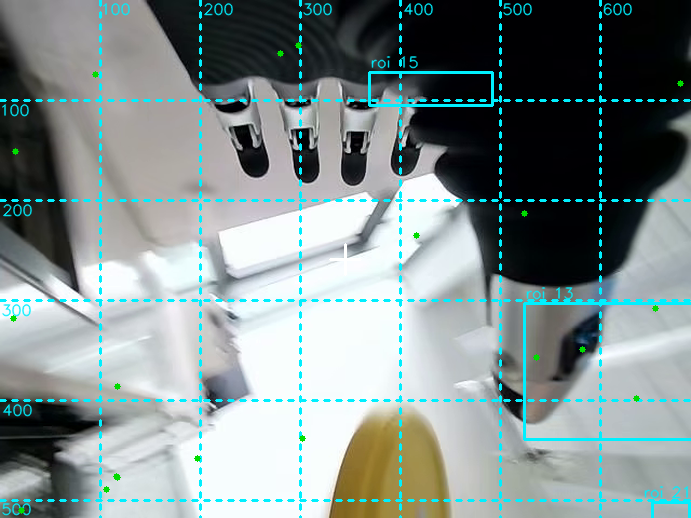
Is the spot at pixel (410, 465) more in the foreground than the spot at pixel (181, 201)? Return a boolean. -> True
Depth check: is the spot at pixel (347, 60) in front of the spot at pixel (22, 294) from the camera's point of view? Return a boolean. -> True
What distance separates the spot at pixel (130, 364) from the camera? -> 444 millimeters.
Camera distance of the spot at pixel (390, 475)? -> 195 millimeters.
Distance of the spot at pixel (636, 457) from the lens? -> 1982 millimeters.
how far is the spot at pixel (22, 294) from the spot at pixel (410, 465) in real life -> 303 millimeters.
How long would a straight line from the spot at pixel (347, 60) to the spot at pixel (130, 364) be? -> 504 millimeters.
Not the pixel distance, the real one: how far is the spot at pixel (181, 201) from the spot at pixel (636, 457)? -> 2686 millimeters.
